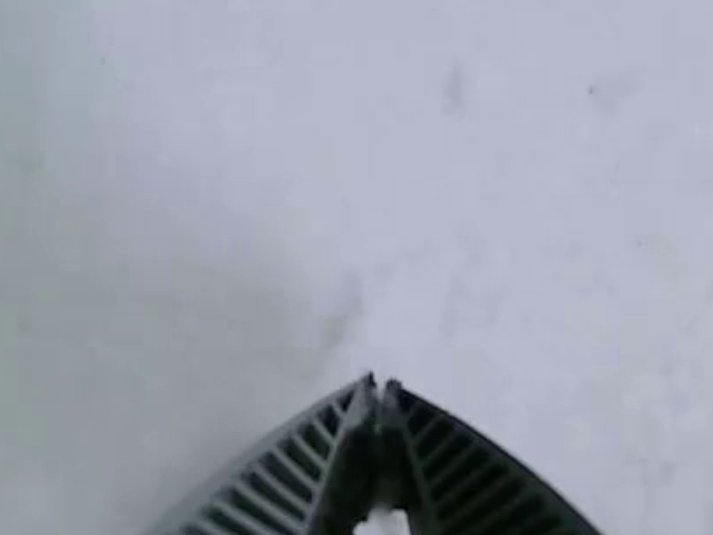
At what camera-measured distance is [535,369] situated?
0.15m

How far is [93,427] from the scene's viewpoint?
153 millimetres

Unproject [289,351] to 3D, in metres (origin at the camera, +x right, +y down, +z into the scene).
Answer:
(-0.012, 0.016, 0.151)

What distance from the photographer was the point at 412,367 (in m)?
0.15

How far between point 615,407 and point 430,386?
35 millimetres

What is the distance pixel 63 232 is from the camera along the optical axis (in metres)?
0.15

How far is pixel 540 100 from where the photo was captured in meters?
0.15

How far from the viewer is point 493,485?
109mm

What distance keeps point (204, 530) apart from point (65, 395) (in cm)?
6.3

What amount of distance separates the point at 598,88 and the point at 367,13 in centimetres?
4.6

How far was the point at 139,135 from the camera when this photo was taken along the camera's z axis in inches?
6.03

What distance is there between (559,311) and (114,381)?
8.5cm

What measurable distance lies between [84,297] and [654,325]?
0.11 m

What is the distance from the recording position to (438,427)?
12.4 cm

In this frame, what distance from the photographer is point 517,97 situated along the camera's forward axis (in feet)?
0.49

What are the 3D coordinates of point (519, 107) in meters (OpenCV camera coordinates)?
(0.031, -0.030, 0.148)

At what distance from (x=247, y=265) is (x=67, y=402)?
4.2 centimetres

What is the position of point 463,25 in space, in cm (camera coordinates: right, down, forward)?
(2.0, -4.6, 14.9)
